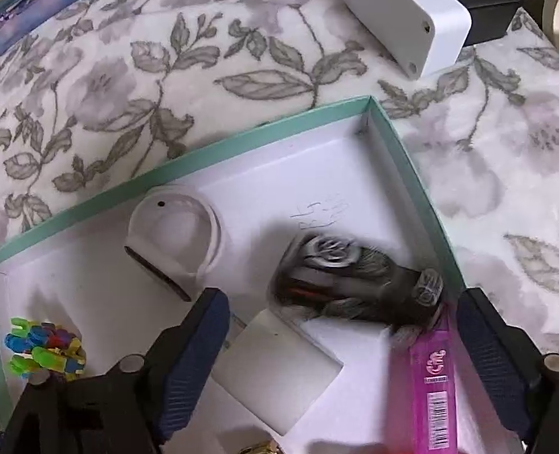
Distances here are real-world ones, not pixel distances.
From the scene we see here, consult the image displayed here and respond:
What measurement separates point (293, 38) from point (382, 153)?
0.108 m

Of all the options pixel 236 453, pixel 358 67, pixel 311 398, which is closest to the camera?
pixel 311 398

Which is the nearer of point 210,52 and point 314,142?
point 314,142

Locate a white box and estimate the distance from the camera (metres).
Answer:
(399,3), 0.156 metres

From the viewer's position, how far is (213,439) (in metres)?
0.156

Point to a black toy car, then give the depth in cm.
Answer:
[359, 285], 13.6 cm

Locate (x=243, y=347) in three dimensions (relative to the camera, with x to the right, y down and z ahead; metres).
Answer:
(-0.016, 0.050, 0.139)

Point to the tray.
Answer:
(174, 167)

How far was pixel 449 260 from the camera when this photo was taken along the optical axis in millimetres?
135

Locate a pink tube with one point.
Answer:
[431, 396]

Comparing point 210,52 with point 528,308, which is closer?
point 528,308

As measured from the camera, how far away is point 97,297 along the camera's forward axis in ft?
0.614

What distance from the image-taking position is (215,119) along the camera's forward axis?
0.668 ft

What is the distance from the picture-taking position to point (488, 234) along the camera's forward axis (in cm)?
15.7

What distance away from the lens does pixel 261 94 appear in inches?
7.96

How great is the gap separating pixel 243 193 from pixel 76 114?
16.4 cm

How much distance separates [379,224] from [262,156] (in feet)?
0.229

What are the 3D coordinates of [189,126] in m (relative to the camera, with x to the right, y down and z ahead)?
(-0.057, -0.061, 0.206)

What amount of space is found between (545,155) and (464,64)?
0.260ft

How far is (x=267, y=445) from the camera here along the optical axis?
143mm

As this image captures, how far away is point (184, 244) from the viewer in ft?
0.603
